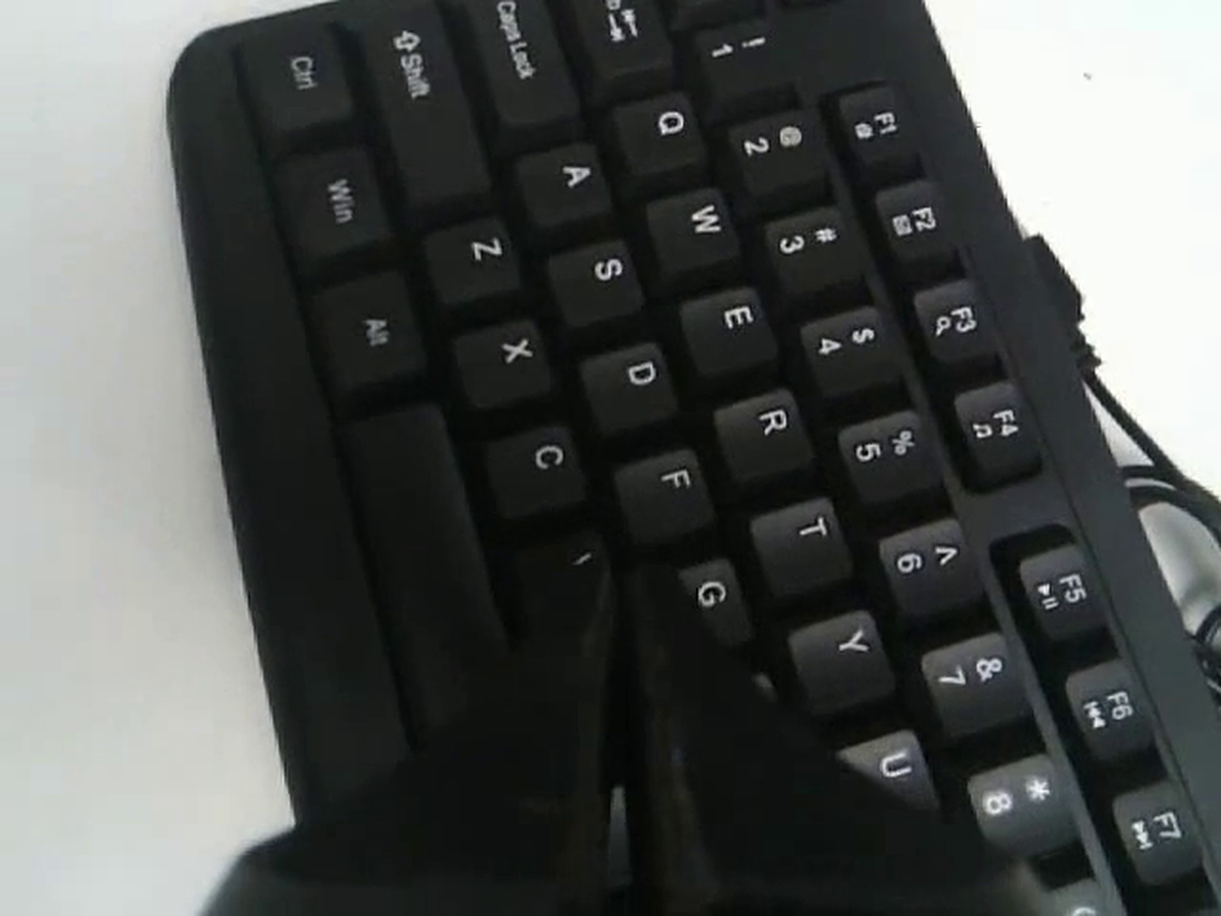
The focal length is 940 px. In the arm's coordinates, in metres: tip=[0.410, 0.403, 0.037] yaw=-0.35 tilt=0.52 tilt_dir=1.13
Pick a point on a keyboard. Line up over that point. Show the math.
Keyboard: pixel (624, 281)
Where the gripper would land: (605, 664)
Gap right in the picture ≈ 0.003 m
Gap up in the picture ≈ 0.063 m
Picture right, in the arm's axes = (cos(yaw), sin(yaw)) = (cos(-0.35), sin(-0.35)) = (0.939, -0.343)
Picture up, in the arm's axes = (-sin(yaw), cos(yaw)) = (0.343, 0.939)
Move = gap right × picture right + gap up × picture up = 0.003 × (0.939, -0.343) + 0.063 × (0.343, 0.939) = (0.024, 0.058) m
New position = tip + move = (0.410, 0.403) + (0.024, 0.058) = (0.434, 0.461) m
Length of the move = √(0.024² + 0.058²) = 0.063 m
Lined up before moving (within 0.02 m)? 0.063 ≥ 0.02, so no
